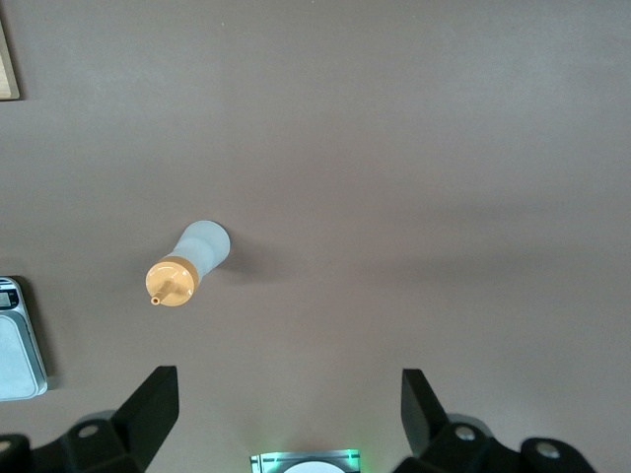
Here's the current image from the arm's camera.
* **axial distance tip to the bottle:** 25 cm
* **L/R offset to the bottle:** left 14 cm
